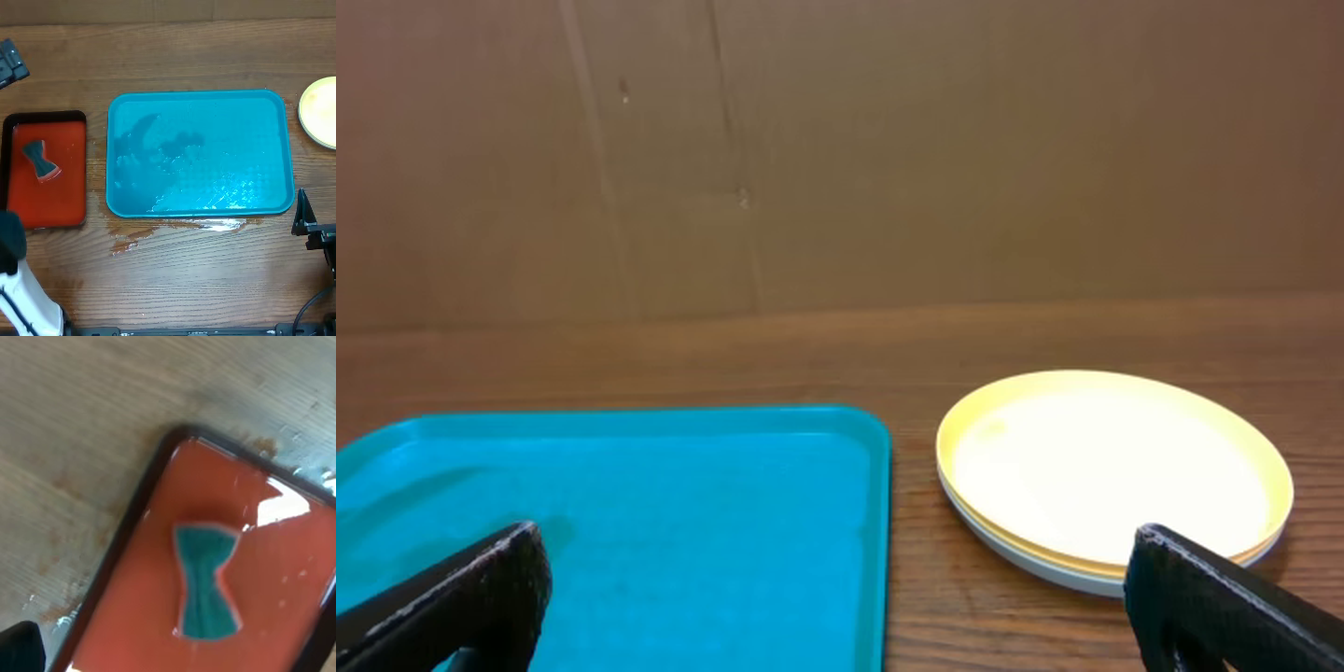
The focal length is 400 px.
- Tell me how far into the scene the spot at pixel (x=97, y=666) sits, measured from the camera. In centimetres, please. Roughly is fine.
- ~35cm
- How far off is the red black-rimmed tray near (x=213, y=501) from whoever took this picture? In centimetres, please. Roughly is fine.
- ~33cm
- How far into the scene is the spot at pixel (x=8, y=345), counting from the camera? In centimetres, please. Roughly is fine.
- ~34cm
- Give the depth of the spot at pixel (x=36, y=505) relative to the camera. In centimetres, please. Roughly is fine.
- ~35cm
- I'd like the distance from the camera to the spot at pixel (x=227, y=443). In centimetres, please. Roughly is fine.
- ~33cm
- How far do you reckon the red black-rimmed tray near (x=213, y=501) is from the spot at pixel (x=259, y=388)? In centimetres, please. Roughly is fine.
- ~10cm
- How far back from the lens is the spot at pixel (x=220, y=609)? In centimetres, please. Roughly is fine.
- ~31cm
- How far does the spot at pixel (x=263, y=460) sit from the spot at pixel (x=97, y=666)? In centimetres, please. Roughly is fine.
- ~22cm
